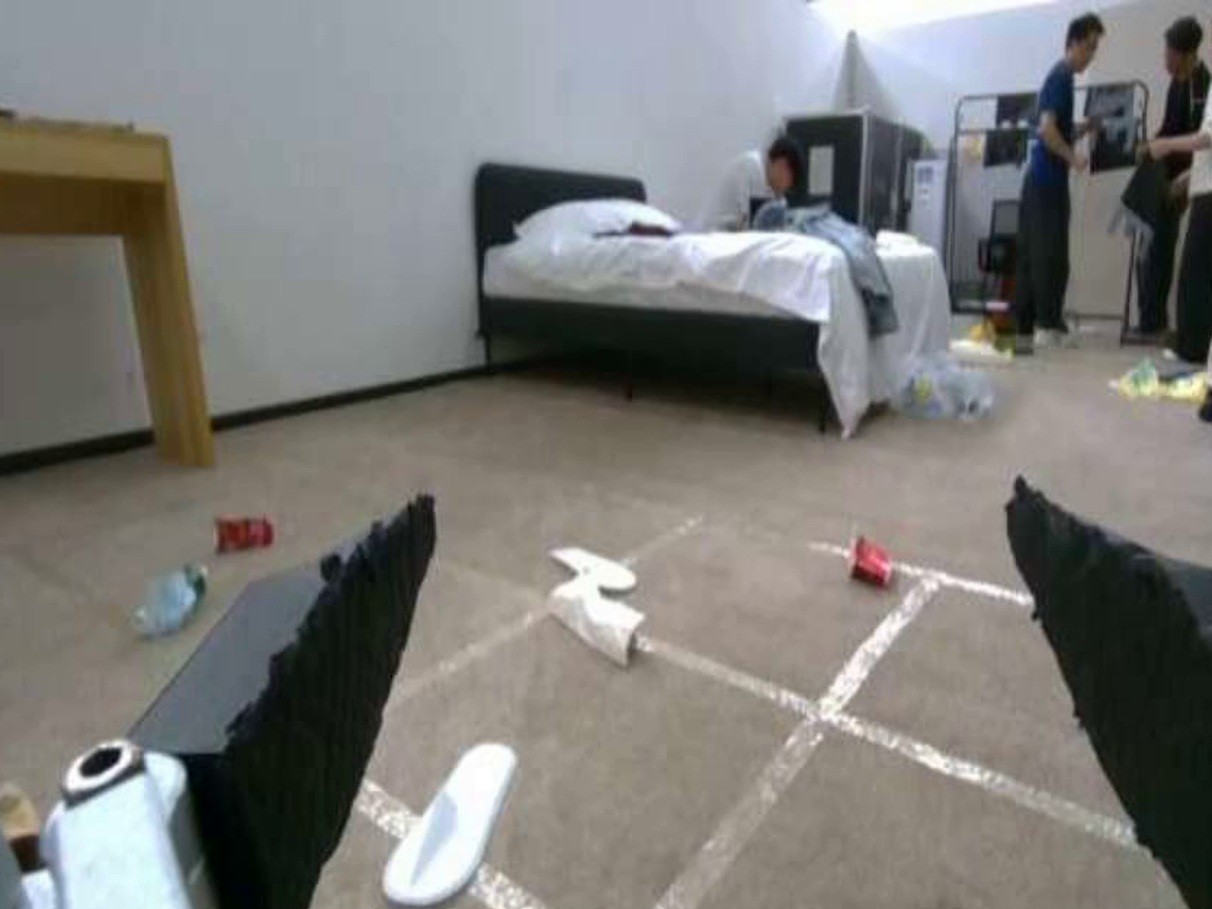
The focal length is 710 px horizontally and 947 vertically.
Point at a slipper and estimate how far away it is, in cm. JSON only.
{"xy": [436, 860], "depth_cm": 86.0}
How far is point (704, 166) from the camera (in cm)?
535.5
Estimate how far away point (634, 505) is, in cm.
202.3
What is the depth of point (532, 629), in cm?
139.3
